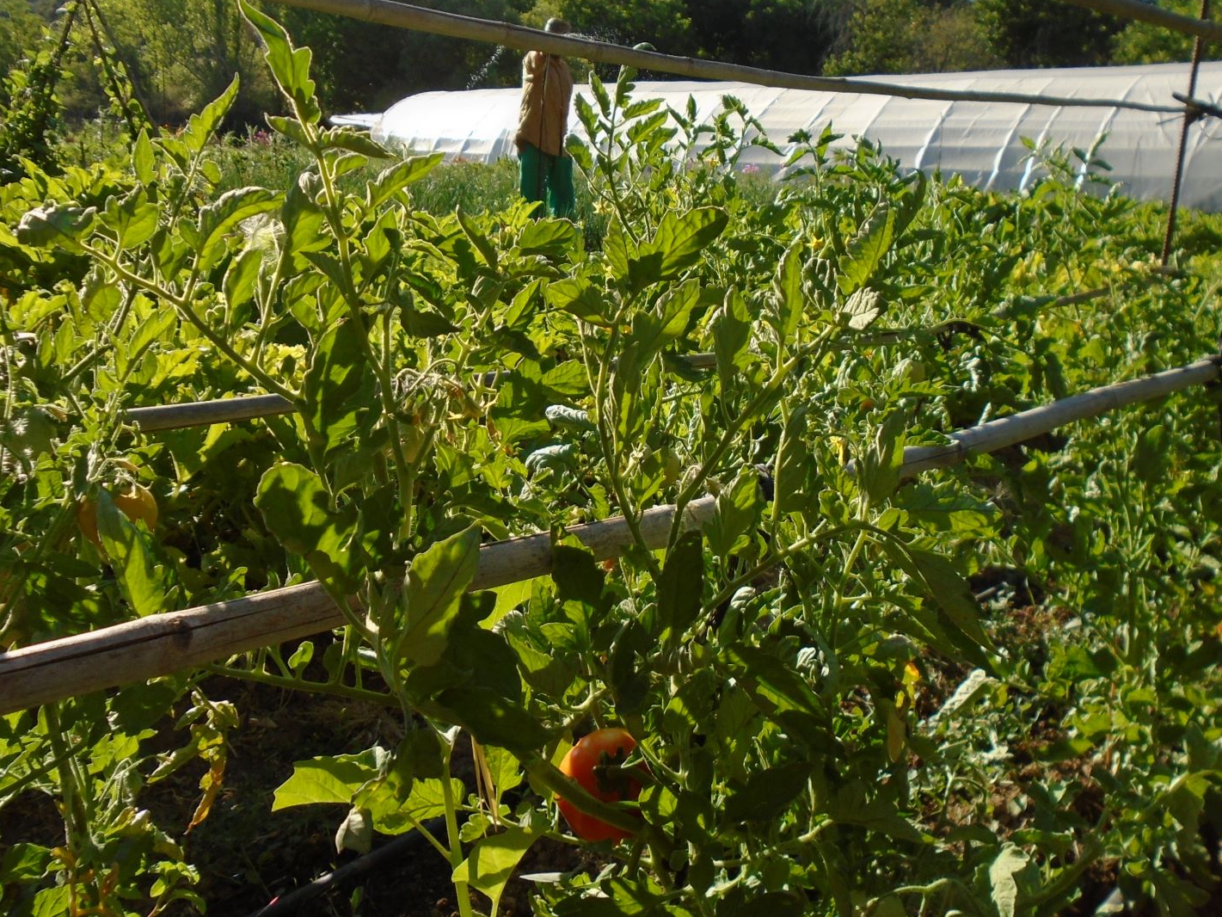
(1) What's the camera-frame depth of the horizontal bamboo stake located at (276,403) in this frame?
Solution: 3.44 m.
